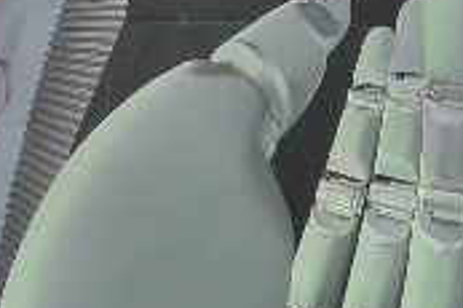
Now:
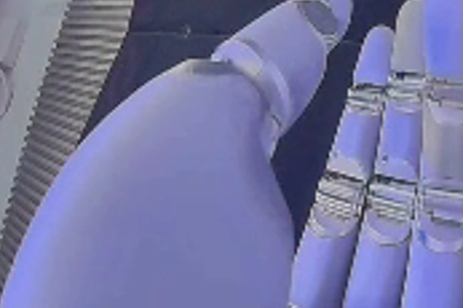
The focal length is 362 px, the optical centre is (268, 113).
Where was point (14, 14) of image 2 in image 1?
[11, 9]
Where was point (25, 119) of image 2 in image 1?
[23, 114]
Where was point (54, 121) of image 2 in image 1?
[53, 114]
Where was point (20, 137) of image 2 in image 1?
[18, 132]
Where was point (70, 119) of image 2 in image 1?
[68, 111]
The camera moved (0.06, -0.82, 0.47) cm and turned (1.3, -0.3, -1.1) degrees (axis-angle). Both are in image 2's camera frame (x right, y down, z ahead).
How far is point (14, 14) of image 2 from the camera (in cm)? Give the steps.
In image 1: (11, 9)
Lens distortion: too large to triangulate
Depth ≈ 153.8 cm
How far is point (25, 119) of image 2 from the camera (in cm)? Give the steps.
In image 1: (23, 114)
Lens distortion: too large to triangulate
Depth ≈ 136.3 cm
